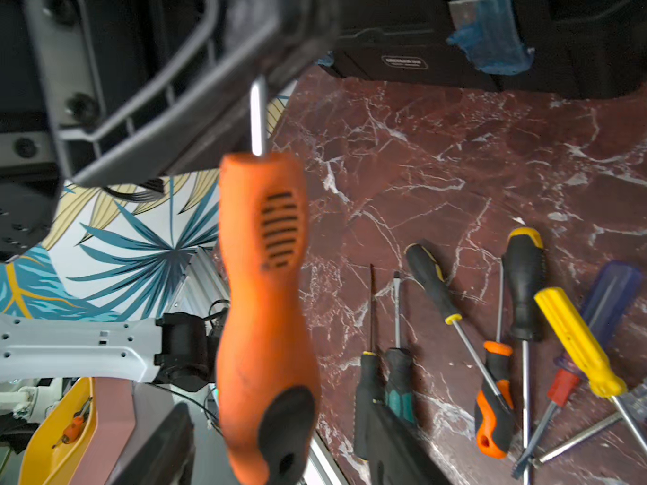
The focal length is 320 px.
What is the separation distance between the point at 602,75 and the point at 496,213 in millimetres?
118

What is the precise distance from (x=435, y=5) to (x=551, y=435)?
0.32 metres

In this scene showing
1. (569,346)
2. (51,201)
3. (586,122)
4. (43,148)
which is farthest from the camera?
(586,122)

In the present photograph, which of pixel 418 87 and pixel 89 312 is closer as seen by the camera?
pixel 418 87

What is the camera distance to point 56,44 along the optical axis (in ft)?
0.22

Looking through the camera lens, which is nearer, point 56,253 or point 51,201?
point 51,201

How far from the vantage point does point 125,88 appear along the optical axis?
0.07 meters

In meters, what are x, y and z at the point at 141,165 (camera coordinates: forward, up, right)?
(0.076, 0.019, -0.047)

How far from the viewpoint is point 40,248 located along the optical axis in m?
0.52

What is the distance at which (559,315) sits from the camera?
25.3 centimetres

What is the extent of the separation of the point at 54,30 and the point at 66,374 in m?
0.39

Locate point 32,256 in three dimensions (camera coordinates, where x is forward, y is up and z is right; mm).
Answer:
(512, -24, -537)

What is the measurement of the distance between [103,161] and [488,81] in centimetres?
37.5

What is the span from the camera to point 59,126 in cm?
7.1

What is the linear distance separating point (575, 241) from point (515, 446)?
15.9 cm

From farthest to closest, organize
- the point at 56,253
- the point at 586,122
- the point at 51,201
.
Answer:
the point at 56,253
the point at 586,122
the point at 51,201

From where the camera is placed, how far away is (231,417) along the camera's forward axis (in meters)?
0.07

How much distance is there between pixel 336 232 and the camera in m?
0.45

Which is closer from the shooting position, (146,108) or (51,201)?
(146,108)

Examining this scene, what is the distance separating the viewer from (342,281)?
1.392 feet

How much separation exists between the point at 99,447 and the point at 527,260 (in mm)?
803

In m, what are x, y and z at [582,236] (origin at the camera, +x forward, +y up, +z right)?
(0.290, 0.005, 0.202)

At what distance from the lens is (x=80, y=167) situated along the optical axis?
74mm
